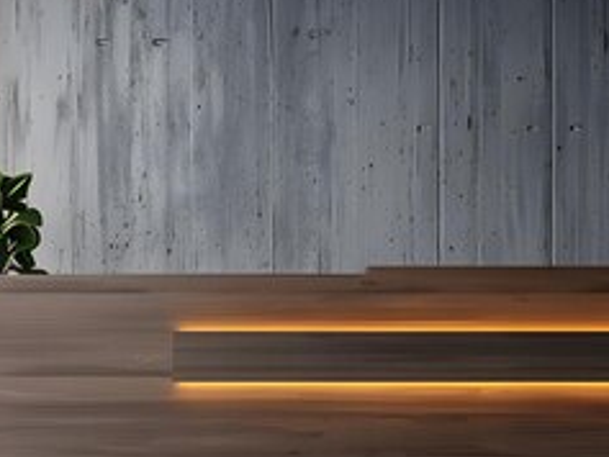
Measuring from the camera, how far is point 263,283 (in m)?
5.76

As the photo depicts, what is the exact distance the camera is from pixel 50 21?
7.89 metres

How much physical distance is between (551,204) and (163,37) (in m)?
1.76

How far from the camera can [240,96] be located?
25.5ft

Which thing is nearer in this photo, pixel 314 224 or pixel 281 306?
pixel 281 306

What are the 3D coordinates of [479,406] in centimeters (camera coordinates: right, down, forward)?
(54, 55, 573)

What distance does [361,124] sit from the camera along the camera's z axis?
25.3 feet

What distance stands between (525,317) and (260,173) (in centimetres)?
226

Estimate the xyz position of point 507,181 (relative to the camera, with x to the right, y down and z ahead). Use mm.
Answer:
(836, -196, 7641)

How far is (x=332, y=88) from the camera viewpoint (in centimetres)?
773

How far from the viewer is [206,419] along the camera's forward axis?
5.79m

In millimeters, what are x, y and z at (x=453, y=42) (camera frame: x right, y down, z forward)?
(617, -770, 7702)

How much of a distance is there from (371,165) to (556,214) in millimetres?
789

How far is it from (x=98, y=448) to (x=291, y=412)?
2.00ft

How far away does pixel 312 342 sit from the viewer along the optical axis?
5701 millimetres

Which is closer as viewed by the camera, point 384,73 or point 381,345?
point 381,345

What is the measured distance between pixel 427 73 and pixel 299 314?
87.3 inches

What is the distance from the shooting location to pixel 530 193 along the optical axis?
763 centimetres

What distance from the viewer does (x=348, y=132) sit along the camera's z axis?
25.3ft

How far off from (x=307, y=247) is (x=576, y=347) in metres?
2.23
